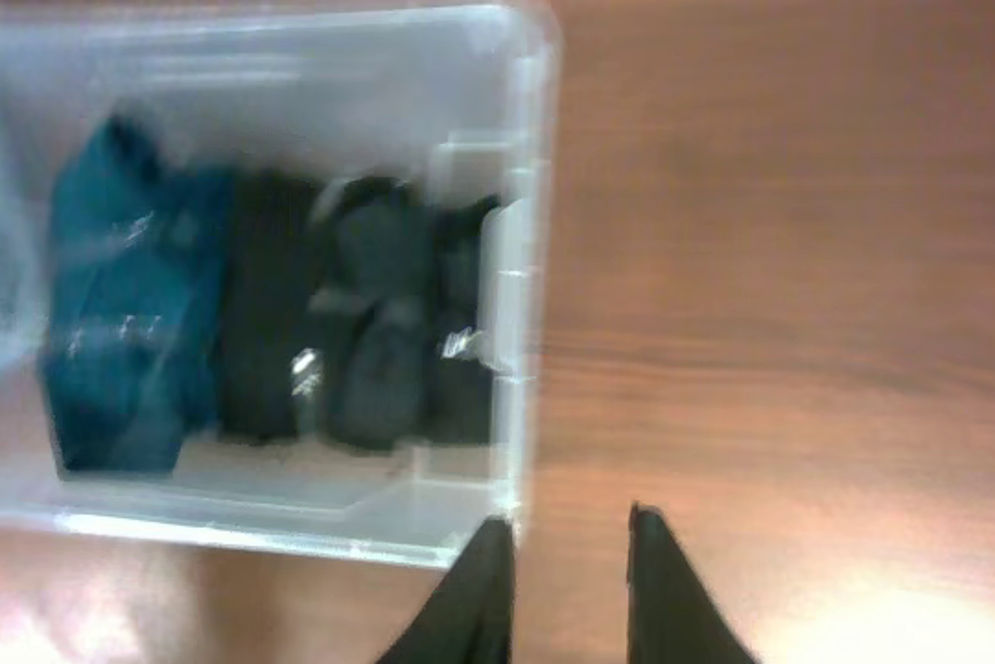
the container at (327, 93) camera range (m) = 0.378
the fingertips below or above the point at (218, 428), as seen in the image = below
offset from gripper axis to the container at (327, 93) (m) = left 0.141; up 0.051
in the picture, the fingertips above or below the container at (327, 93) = below
